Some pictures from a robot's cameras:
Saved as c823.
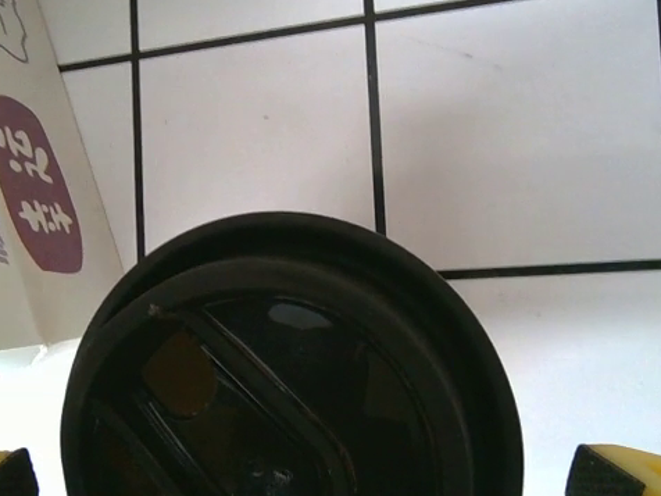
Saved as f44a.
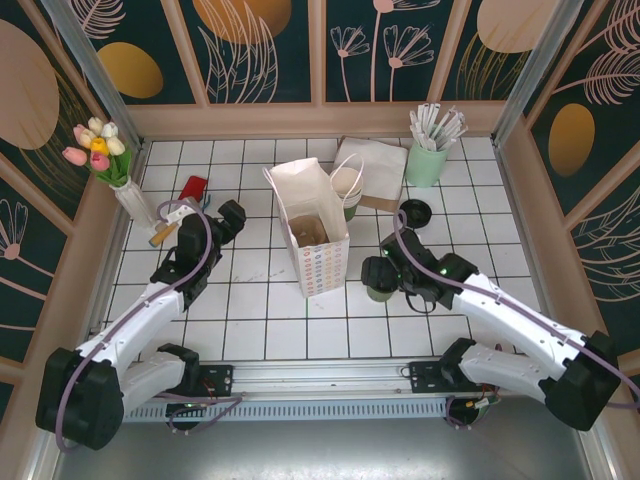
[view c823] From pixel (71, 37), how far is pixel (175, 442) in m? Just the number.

0.210

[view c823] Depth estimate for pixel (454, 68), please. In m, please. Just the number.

0.210

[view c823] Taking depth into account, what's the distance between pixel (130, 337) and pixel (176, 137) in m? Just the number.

0.150

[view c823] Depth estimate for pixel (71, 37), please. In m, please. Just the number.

0.239

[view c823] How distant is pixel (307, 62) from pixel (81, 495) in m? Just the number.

0.175

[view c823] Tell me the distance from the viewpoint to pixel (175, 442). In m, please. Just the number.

0.098

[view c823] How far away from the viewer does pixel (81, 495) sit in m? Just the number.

0.098

